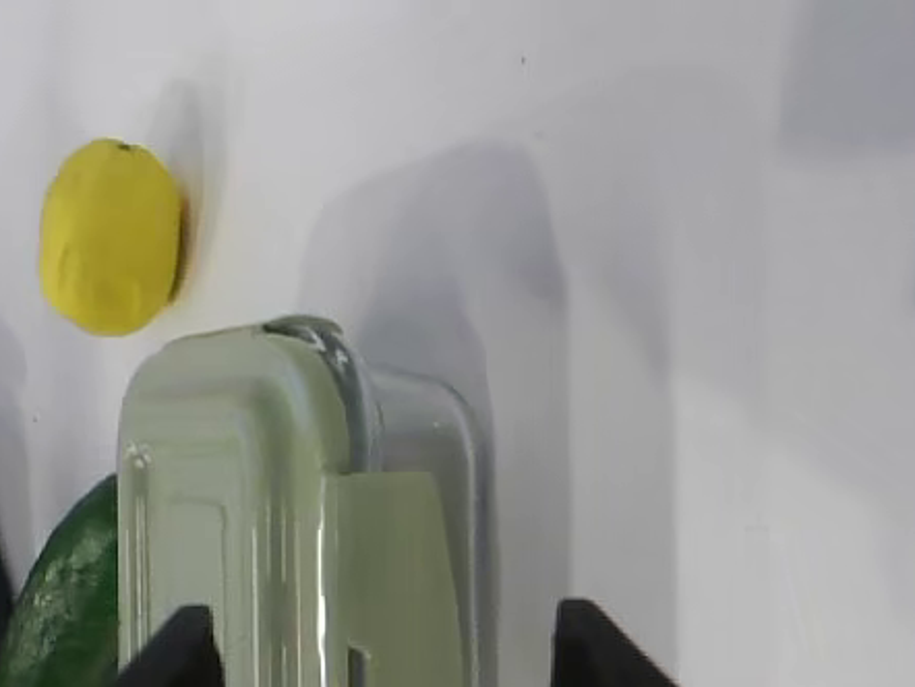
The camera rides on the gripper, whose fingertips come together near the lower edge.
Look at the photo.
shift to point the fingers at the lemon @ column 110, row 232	82 mm to the left, 5 mm up
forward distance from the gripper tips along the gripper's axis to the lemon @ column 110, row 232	232 mm
